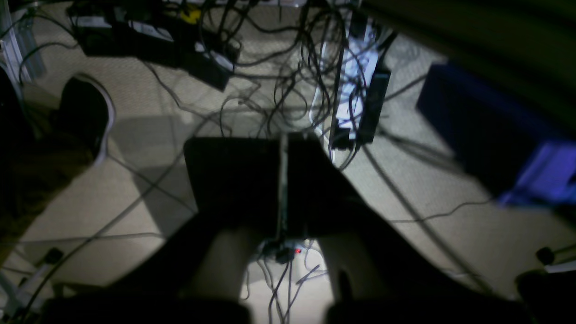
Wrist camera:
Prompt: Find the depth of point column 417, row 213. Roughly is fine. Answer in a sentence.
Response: From the viewpoint of this photo, point column 417, row 213 is 100 cm away.

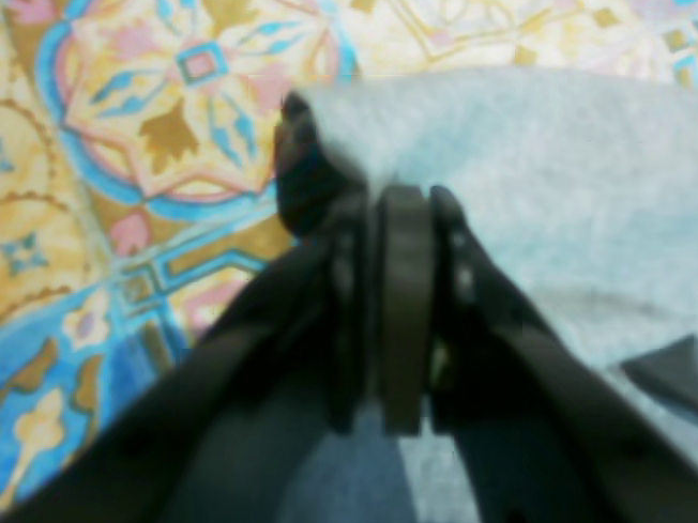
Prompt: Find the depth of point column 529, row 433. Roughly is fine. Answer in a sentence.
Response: From the viewpoint of this photo, point column 529, row 433 is 7 cm away.

